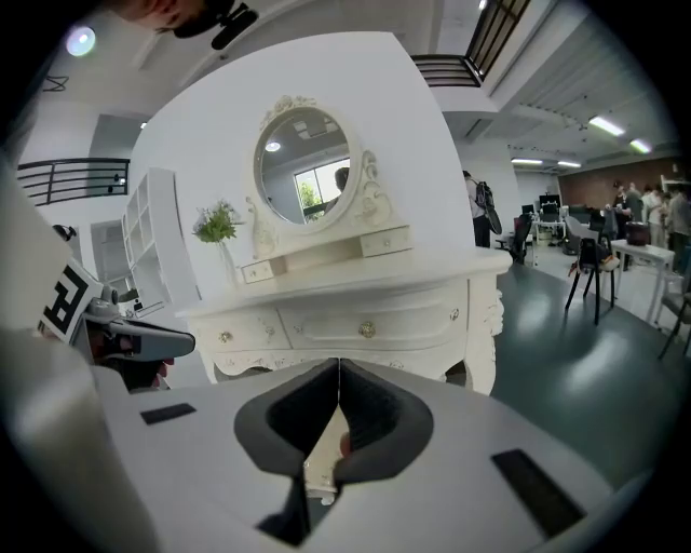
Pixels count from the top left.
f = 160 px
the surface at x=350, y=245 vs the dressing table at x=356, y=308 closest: the dressing table at x=356, y=308
